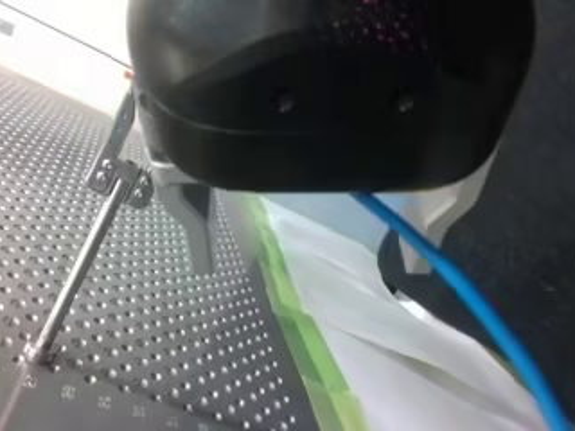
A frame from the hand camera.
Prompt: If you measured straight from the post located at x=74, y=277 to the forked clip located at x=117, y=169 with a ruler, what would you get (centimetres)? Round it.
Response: That's roughly 7 cm.

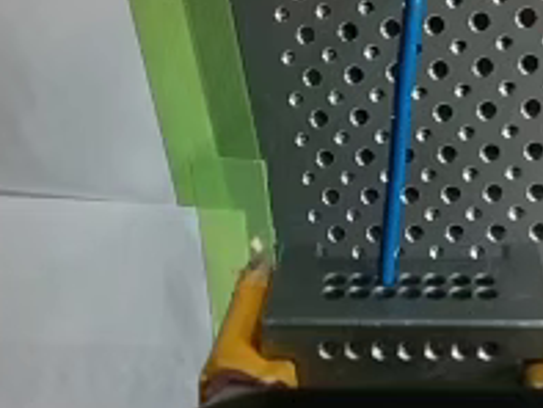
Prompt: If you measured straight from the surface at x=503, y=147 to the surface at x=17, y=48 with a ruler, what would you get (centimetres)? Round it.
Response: That's roughly 25 cm.

